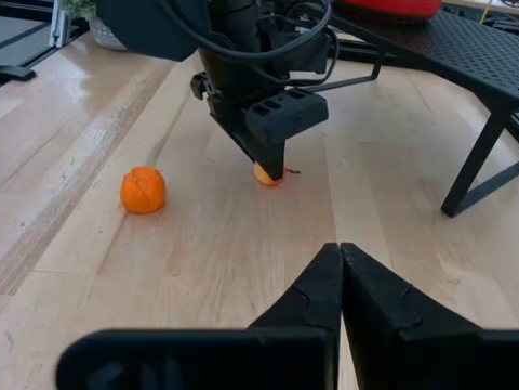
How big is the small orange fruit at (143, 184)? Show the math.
Physical size: about 4.0 cm
Opposite edges: (143, 167), (143, 212)
Size in the image = 212 - 167 = 45 px
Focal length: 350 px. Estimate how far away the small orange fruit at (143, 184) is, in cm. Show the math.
Distance = focal length * physical size / size in the image = 350 * 4.0 / 45 = 31.1 cm
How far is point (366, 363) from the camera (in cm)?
7.5
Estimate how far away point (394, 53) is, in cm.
35.6
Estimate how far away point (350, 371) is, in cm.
23.1
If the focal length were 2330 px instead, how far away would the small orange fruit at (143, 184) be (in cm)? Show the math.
Distance = focal length * physical size / size in the image = 2330 * 4.0 / 45 = 207.1 cm
